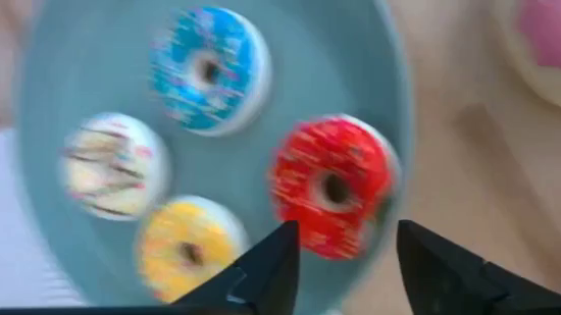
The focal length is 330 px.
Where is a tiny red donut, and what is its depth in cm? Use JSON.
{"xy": [336, 158], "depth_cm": 11.0}
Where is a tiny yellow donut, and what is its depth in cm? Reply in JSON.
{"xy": [193, 238], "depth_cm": 13.0}
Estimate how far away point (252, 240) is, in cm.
14.3
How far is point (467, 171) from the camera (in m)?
0.121
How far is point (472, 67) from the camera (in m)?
0.117
